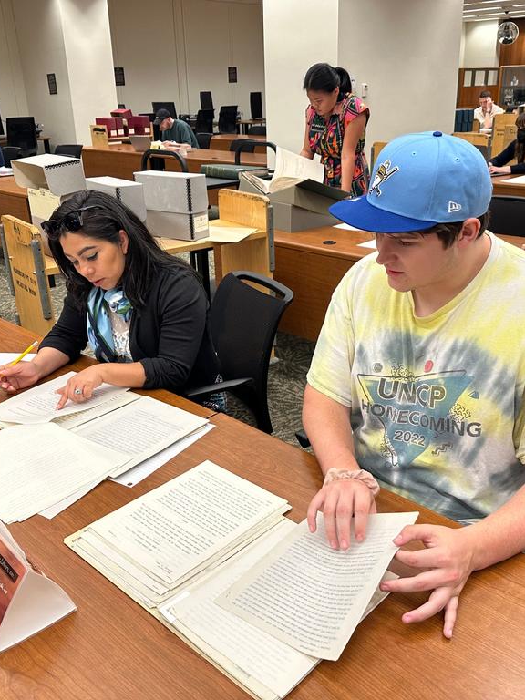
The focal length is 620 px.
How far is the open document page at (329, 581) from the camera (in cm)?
85.3
